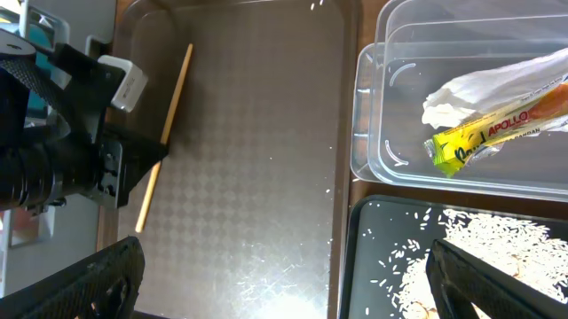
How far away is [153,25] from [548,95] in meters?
0.418

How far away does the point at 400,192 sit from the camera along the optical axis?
0.287 meters

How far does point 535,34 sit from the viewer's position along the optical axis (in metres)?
0.257

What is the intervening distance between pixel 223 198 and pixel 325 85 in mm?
171

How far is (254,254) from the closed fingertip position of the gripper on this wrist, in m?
0.240

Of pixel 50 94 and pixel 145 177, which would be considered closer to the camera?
pixel 50 94

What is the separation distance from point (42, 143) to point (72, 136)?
2.2 centimetres

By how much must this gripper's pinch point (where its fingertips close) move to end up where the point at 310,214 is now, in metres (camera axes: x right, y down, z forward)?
(0.031, 0.026, 0.212)

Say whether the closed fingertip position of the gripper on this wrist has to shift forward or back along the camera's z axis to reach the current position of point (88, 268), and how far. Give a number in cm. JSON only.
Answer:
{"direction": "back", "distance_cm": 2.4}

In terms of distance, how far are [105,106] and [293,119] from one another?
0.178 meters

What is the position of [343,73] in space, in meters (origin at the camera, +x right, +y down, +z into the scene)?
(0.065, -0.090, 0.303)

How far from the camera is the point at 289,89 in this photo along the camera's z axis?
12.48 inches

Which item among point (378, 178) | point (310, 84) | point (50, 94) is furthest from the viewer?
point (310, 84)

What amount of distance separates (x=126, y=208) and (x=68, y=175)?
145 mm

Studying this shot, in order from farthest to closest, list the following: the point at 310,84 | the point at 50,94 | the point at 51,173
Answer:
the point at 310,84, the point at 51,173, the point at 50,94

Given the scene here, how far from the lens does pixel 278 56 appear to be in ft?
1.056

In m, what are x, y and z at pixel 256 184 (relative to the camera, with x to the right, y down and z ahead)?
(-0.028, 0.030, 0.324)

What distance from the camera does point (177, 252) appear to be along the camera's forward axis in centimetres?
34.6

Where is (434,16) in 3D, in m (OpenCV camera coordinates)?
(0.149, -0.139, 0.278)

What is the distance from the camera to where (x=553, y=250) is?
0.251 metres

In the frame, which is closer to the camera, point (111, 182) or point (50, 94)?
point (50, 94)

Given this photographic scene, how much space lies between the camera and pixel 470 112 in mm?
244

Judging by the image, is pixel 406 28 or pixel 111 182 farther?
pixel 406 28

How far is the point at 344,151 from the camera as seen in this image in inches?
11.79

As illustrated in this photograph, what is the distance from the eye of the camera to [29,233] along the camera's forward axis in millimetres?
306

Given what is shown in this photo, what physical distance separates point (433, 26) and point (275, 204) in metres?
0.241

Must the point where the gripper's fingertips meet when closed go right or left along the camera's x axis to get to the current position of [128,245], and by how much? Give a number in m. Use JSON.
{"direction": "left", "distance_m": 0.047}
